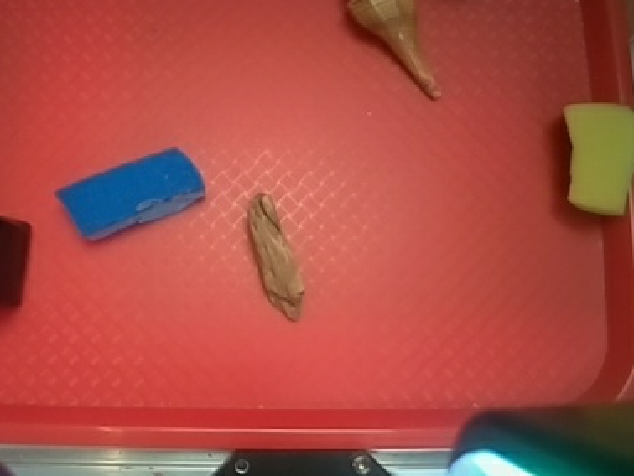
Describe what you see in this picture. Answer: A red textured tray holds a blue foam-like piece, a brown wrinkled piece, a tan shell-like object, a yellow-green block and a dark object at the left edge.
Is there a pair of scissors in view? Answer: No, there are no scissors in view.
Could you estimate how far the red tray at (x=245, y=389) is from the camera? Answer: Depth: 0.289 meters.
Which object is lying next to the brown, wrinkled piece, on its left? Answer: The blue foam-like piece is next to it on the left.
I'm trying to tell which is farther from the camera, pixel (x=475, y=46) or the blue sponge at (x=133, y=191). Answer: Pixel (x=475, y=46), it's more distant.
